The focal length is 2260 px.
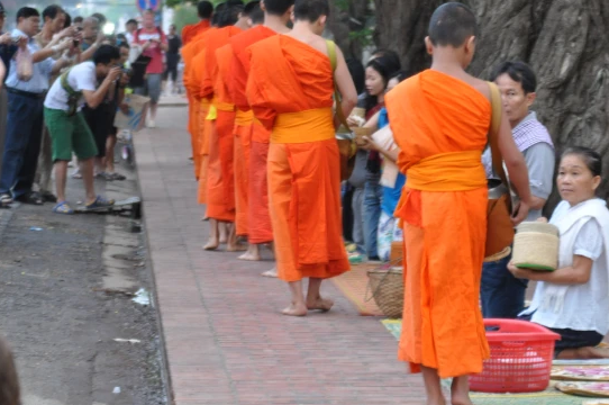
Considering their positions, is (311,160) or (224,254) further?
(224,254)

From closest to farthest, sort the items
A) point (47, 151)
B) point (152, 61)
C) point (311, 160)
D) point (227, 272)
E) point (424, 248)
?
point (424, 248) → point (311, 160) → point (227, 272) → point (47, 151) → point (152, 61)

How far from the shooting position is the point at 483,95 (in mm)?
10218

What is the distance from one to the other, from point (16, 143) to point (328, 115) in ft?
31.3

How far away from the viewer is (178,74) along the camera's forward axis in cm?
6795

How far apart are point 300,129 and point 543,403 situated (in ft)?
13.5

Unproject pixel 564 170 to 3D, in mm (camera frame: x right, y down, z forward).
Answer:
(1426, -176, 12385)

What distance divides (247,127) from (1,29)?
6.12 m

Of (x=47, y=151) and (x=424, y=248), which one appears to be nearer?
(x=424, y=248)

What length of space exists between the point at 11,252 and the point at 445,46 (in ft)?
32.0

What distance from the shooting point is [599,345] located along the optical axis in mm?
12928

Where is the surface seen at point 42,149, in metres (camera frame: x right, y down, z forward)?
(-3.02, -0.61, 26.10)

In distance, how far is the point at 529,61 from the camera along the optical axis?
2079cm

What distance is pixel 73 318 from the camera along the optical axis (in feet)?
52.8

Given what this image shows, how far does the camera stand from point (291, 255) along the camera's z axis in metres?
14.6

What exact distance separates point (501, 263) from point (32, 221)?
420 inches

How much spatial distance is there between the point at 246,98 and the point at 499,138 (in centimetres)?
625

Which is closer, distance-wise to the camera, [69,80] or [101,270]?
[101,270]

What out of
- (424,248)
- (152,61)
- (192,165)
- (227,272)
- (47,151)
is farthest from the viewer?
(152,61)

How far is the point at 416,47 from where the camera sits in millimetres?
23610

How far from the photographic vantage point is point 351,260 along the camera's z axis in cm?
1877

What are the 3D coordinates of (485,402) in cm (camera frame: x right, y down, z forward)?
(90, 99, 1117)

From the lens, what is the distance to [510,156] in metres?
10.5
